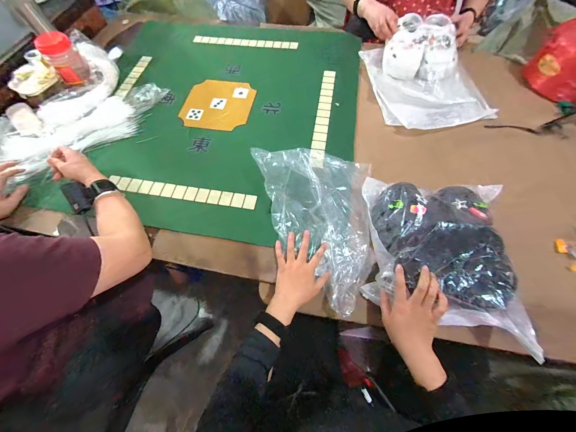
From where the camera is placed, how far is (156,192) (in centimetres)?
61.7

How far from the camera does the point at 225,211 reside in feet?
1.96

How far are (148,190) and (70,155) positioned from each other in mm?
188

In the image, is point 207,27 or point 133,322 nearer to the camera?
point 133,322

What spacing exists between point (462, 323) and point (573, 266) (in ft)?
0.97

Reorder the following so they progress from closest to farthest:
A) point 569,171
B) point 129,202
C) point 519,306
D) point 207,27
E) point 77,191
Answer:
point 519,306 < point 77,191 < point 129,202 < point 569,171 < point 207,27

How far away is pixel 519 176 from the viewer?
0.84 m

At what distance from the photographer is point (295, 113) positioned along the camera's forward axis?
70.6cm

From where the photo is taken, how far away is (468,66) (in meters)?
1.01

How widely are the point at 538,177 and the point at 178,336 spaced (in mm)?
1434

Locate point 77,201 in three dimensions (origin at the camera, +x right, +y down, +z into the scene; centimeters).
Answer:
(-44.1, -3.1, 51.6)

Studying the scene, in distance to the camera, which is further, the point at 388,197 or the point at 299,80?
the point at 299,80

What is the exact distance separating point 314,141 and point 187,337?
36.51 inches

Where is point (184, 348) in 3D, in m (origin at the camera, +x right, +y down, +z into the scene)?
(-0.420, 0.538, 0.996)

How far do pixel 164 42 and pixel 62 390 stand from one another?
3.512ft

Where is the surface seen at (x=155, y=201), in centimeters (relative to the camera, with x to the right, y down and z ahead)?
(-32.5, -3.5, 60.2)

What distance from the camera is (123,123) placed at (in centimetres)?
71.3

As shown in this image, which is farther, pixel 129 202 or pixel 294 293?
pixel 129 202

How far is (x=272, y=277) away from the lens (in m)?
0.53

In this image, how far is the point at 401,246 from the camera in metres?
0.48

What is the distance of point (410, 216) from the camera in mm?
477

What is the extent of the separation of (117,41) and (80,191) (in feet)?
2.51

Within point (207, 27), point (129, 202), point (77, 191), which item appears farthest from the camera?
point (207, 27)
